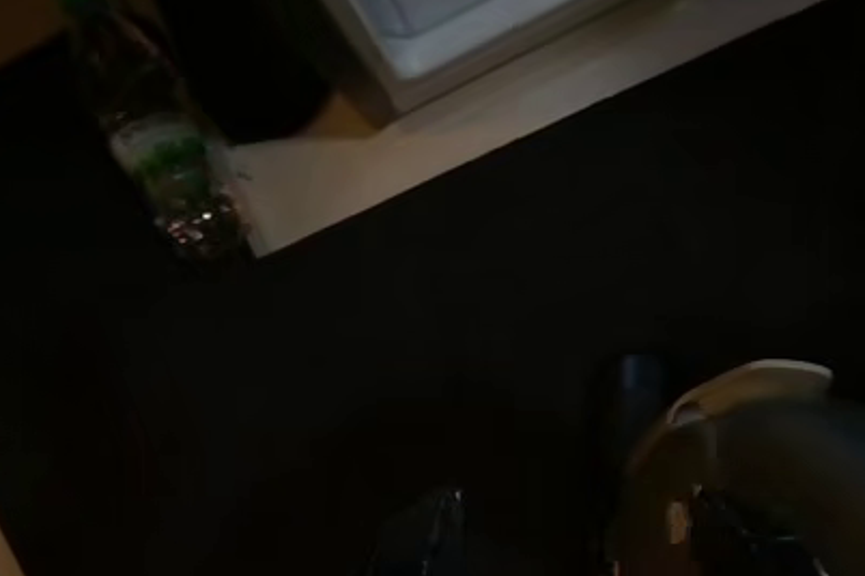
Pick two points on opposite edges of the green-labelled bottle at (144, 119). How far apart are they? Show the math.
Real span ≈ 6.1 cm
Edge pixels: (107, 138), (182, 100)
Span in the image = √((182 - 107)² + (138 - 100)²) = 84 px
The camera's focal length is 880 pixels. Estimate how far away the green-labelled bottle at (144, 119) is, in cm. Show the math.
Depth = focal length · real span / span in the image = 880 · 6.1 / 84 = 63.9 cm
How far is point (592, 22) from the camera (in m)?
0.678
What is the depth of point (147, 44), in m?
0.659
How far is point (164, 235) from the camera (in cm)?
67.9
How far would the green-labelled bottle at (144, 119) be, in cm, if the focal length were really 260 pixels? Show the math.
Depth = focal length · real span / span in the image = 260 · 6.1 / 84 = 18.9 cm
